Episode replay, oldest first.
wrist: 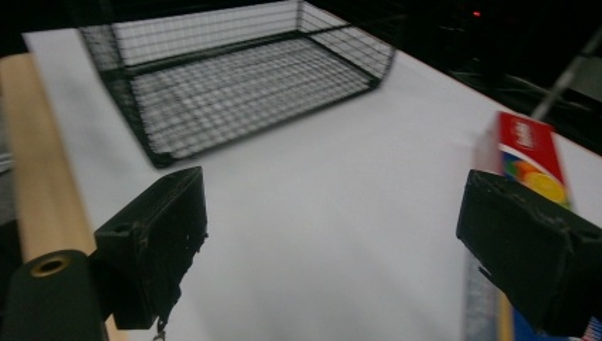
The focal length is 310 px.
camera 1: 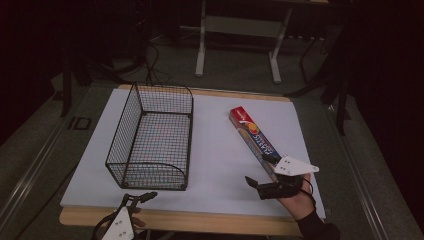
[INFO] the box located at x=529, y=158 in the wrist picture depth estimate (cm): 27.1
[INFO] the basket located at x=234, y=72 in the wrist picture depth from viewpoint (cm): 42.3
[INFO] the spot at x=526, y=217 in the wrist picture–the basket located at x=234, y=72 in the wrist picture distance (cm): 40.7
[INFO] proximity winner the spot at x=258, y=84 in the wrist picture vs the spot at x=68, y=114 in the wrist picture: spot at x=68, y=114 in the wrist picture
